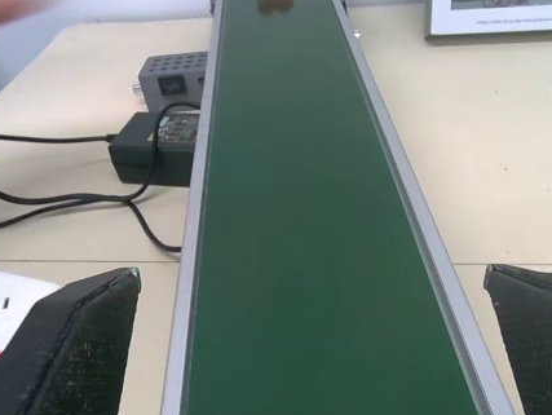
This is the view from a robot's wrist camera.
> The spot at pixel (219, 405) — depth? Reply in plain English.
Roughly 140 millimeters from the viewpoint.
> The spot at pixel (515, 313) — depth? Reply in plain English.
Roughly 89 millimeters from the viewpoint.
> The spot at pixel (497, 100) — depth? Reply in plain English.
Roughly 412 millimeters from the viewpoint.
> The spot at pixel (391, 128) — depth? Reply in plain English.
Roughly 250 millimeters from the viewpoint.
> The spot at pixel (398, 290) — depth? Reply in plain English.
Roughly 170 millimeters from the viewpoint.
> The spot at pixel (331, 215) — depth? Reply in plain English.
Roughly 202 millimeters from the viewpoint.
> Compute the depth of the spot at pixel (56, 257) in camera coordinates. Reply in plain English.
Approximately 316 millimeters.
